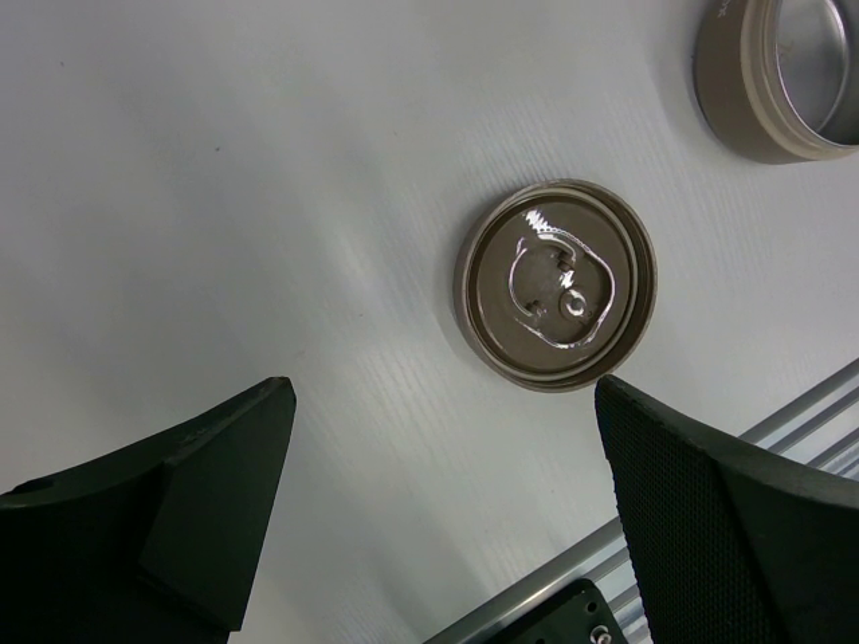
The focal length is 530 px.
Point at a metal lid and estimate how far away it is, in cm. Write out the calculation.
Position in the image: (556, 269)
Edges: (474, 348), (640, 223)
Span in pixels = sqrt((640 - 474)^2 + (348 - 223)^2) = 208 px
Physical span: about 11.7 cm
Depth = focal length * physical span / span in pixels = 530 * 11.7 / 208 = 29.8 cm
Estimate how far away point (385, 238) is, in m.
0.271
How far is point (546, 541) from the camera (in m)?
0.325
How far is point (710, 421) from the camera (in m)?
0.342
